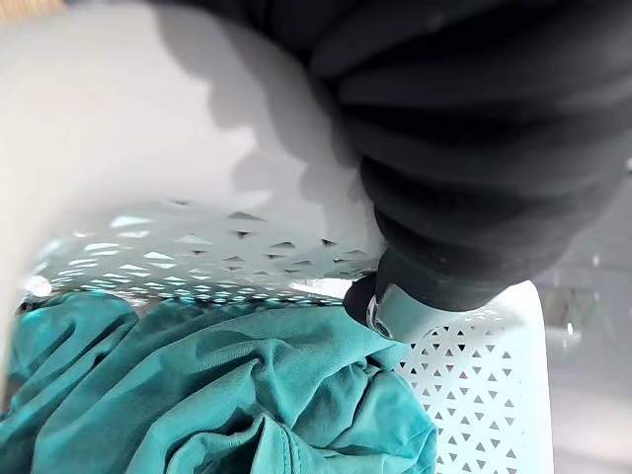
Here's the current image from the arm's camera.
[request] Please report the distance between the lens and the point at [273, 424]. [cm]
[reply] Approximately 12.4 cm.
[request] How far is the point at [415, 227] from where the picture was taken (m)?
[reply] Its depth is about 0.062 m.
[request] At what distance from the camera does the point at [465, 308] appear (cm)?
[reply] I'd say 8.7 cm.
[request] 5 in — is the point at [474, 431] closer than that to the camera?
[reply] no
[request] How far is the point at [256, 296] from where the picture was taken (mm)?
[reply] 160 mm, roughly.
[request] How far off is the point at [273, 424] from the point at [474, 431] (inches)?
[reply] ~5.4 in
